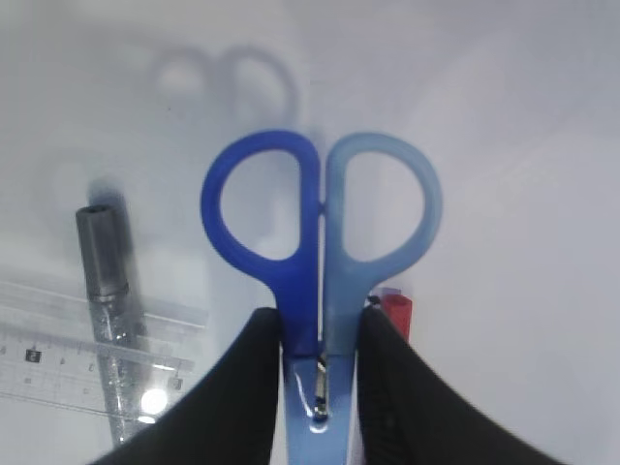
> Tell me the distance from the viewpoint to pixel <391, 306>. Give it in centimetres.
Its depth is about 18.7 cm.
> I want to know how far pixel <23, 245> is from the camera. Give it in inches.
About 6.8 in from the camera.
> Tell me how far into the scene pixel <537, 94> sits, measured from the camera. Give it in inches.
That's 7.0 in.
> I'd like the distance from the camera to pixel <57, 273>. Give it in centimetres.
The camera is 17.8 cm from pixel <57, 273>.
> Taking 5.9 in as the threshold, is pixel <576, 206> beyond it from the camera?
yes
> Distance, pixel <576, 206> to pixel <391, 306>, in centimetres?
Roughly 8.5 cm.
